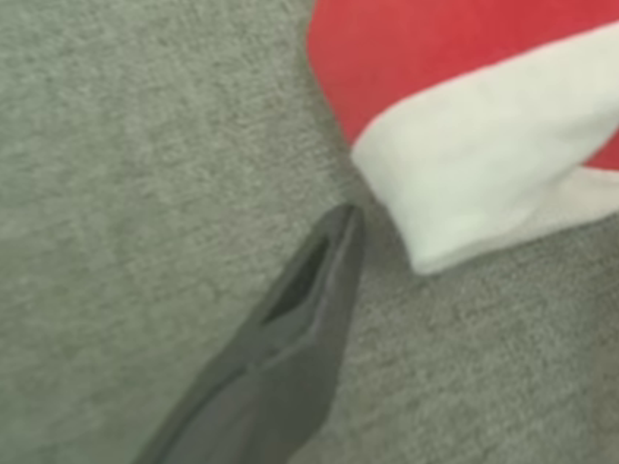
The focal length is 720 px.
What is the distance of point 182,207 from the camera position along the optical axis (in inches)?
4.08

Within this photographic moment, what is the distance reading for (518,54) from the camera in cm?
7.4

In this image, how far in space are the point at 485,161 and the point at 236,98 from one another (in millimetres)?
45

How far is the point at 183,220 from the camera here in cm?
10.3

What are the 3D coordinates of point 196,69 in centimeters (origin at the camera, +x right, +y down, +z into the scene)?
(-1.6, -2.4, 11.0)

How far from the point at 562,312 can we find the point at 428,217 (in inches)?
1.26

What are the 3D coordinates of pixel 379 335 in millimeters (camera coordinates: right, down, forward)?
(9, 14, 98)

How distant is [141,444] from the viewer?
95 millimetres

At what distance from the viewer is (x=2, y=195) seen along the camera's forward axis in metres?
0.104

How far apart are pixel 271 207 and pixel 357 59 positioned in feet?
0.082

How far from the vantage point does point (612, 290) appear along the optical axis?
0.328ft

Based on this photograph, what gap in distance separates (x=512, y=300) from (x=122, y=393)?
0.051 metres

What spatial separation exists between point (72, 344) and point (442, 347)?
0.045 metres

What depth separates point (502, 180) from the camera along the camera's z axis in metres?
0.077

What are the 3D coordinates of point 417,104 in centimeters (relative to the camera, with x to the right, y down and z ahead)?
(1.2, -1.4, 7.9)

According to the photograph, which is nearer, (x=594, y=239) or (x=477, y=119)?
(x=477, y=119)

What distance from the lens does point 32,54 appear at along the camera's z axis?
0.110m

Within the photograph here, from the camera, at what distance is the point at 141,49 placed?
4.36 inches

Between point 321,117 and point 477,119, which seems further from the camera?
point 321,117

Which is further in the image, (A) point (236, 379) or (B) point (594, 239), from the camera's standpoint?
(B) point (594, 239)

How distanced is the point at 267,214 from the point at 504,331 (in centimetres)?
3.6
